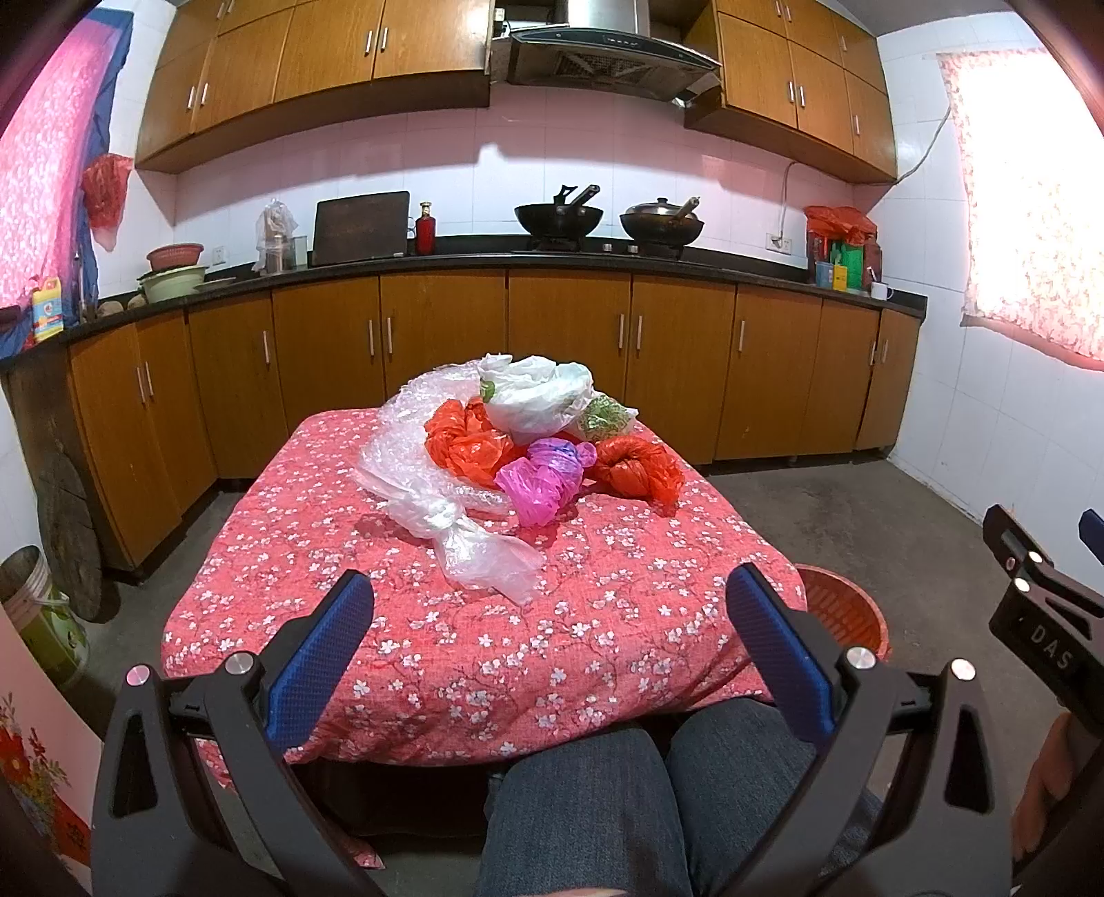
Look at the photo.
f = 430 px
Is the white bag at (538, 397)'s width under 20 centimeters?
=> Yes
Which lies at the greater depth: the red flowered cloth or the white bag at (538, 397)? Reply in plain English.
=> Out of the red flowered cloth and the white bag at (538, 397), the one further from the camera is the white bag.
